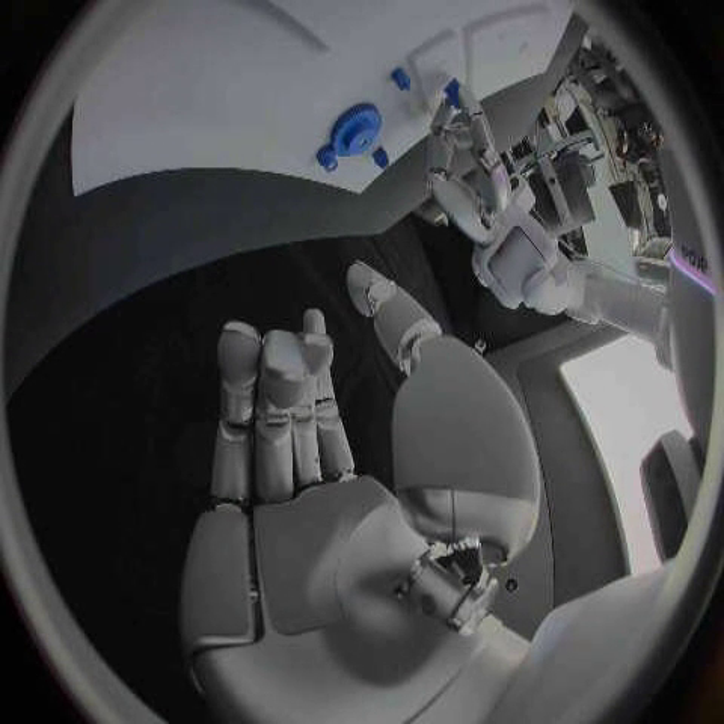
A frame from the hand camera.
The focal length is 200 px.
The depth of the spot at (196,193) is 12.7 cm.
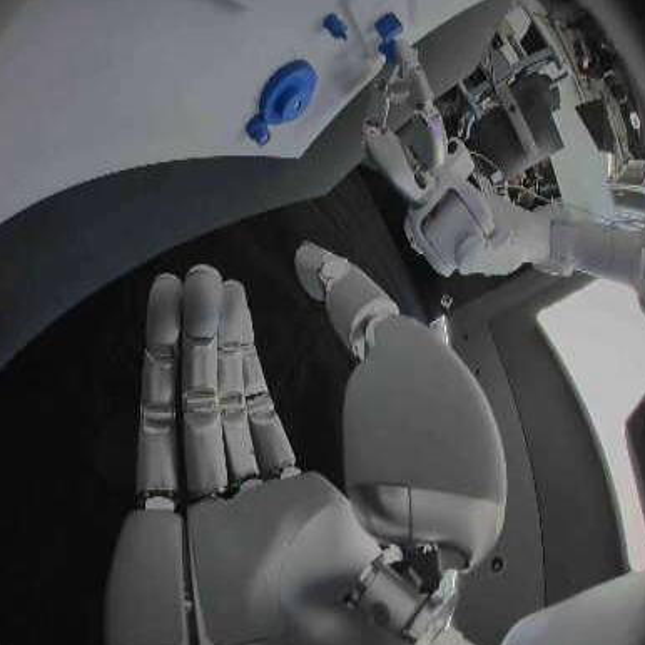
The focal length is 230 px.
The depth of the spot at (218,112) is 14.6 cm.
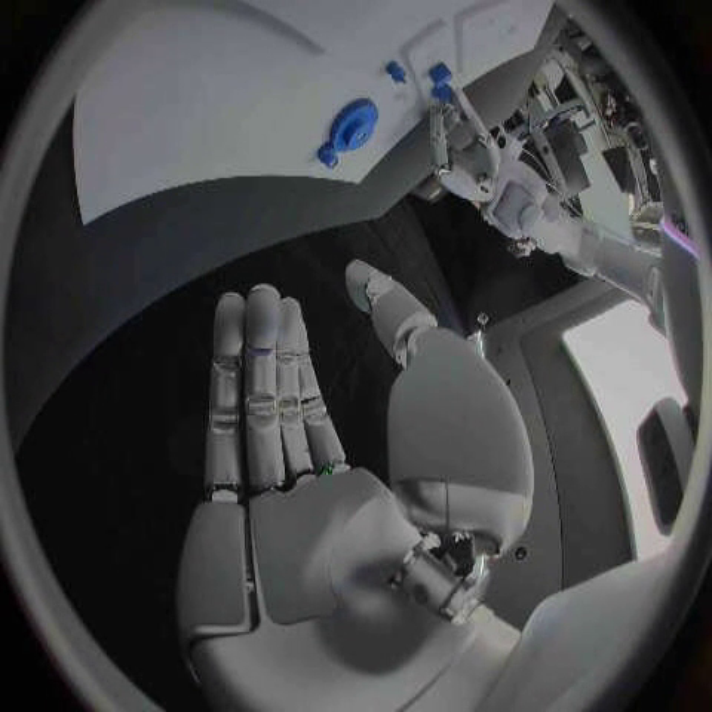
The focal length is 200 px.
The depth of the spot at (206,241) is 17.9 cm.
